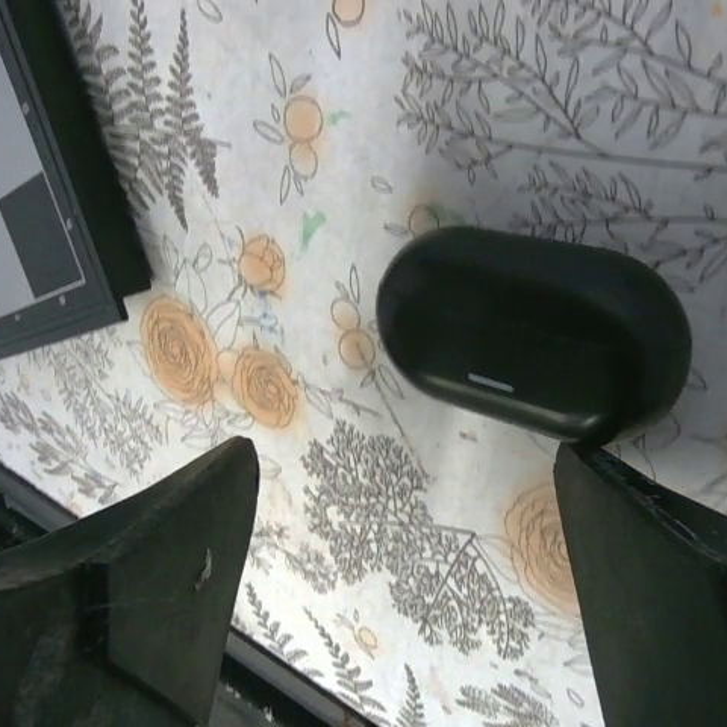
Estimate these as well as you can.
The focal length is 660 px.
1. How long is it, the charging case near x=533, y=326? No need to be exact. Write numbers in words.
six centimetres
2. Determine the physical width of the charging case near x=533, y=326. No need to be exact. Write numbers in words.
four centimetres
